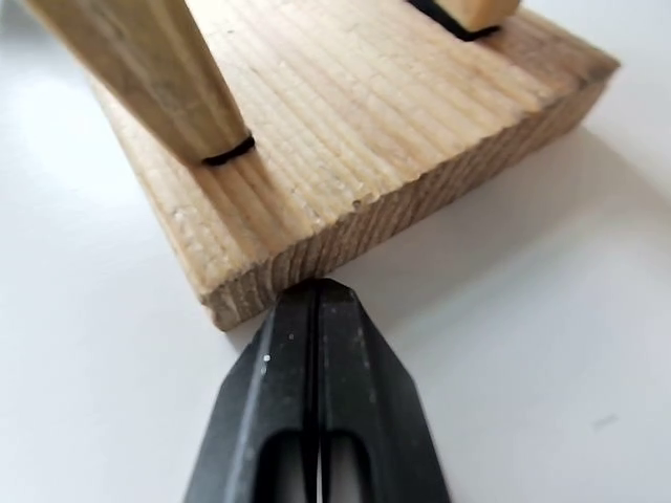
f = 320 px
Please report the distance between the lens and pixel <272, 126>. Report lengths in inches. About 3.6 inches from the camera.
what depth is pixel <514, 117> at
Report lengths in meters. Estimated at 0.092 meters.
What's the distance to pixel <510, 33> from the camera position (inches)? I'd say 4.3 inches.
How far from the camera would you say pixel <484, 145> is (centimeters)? I'd say 9.2 centimeters.
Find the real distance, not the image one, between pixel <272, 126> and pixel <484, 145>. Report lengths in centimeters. Close to 6.2 centimeters.
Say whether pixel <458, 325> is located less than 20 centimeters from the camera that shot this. yes
